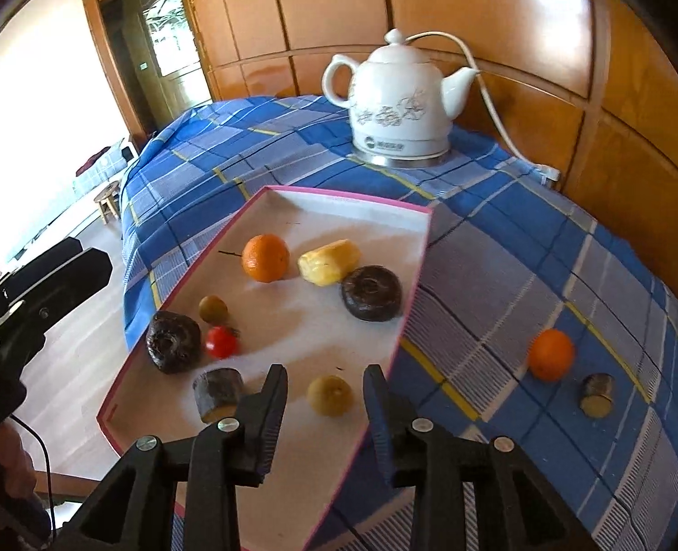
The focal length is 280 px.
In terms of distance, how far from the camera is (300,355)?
196mm

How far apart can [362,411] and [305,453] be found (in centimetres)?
4.6

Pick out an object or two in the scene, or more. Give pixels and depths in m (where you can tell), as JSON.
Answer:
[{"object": "yellow-green fruit", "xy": [331, 394], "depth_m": 0.154}, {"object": "pink-rimmed tray", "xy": [410, 287]}]

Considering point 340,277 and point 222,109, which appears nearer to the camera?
point 340,277

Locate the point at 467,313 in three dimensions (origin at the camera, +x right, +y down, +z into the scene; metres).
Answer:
(0.106, 0.029, 0.210)

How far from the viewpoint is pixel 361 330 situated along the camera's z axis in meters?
0.20

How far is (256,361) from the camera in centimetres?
19.6

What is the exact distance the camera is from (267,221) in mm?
302

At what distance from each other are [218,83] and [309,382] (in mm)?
1522

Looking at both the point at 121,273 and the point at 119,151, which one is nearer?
the point at 121,273

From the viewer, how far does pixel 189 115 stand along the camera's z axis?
69.0 cm

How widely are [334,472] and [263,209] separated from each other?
0.894ft

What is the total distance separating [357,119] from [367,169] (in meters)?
0.08

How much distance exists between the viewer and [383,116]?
1.035 ft

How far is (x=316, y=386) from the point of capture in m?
0.16

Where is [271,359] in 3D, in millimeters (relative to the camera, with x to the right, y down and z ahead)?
(-50, 62, 196)

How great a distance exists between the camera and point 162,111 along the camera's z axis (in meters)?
2.98

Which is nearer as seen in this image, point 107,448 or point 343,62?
point 343,62
